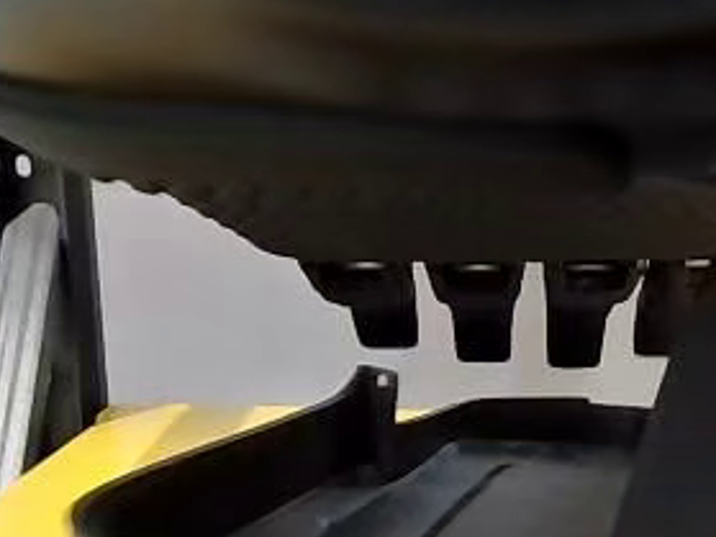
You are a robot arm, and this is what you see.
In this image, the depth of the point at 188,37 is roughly 5.8 cm.
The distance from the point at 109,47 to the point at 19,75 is 0.8 cm.
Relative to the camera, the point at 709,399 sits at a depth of 5.6 cm.
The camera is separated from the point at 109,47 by 6.1 cm.
